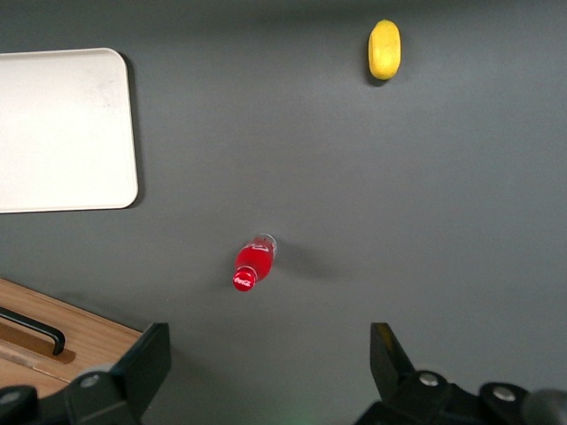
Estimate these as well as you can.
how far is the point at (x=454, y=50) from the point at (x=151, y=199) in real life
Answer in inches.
22.7 inches

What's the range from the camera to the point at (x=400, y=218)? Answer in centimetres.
60.0 centimetres

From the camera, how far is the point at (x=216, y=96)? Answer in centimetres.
58.3 centimetres

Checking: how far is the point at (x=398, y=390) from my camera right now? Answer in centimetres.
9.4 centimetres

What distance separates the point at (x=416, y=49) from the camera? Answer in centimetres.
56.6 centimetres

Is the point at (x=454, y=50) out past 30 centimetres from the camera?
yes

